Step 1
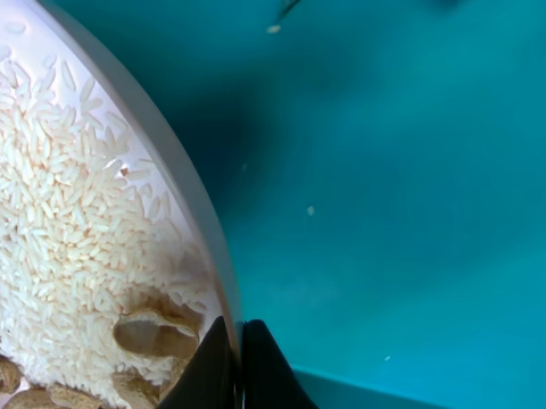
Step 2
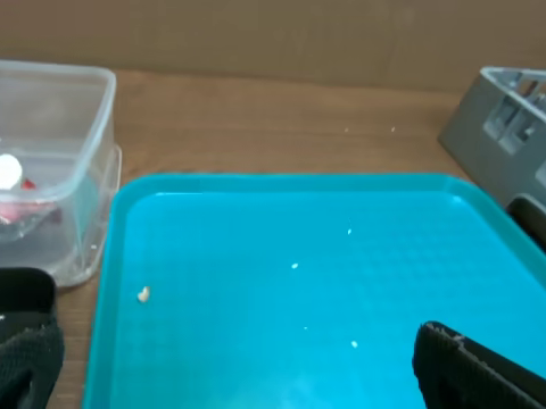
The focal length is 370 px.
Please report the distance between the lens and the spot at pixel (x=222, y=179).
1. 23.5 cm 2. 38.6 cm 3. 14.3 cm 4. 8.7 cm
2.
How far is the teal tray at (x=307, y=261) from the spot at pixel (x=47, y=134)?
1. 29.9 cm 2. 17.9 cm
1.
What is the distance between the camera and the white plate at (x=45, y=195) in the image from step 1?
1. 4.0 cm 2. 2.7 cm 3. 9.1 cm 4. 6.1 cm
3.
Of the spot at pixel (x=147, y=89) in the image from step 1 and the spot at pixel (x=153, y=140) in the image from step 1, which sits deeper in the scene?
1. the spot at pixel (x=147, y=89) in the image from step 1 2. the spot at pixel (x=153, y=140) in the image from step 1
1.
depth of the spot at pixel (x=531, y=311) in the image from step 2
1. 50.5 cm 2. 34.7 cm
2.
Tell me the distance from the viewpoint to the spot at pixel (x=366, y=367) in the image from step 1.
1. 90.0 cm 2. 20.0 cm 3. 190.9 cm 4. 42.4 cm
2.
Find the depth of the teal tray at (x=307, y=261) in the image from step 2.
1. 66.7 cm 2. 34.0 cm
2.
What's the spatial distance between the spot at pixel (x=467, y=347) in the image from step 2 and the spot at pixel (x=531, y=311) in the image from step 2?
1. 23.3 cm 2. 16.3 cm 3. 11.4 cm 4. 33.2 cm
4.
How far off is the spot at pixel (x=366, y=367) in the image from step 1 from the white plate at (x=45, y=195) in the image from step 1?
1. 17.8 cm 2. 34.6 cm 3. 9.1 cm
1.
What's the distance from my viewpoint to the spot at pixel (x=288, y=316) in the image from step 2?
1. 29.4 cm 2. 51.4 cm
1.
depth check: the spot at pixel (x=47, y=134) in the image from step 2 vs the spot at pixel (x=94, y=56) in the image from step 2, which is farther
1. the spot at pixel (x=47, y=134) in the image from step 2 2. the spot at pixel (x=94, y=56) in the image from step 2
2.
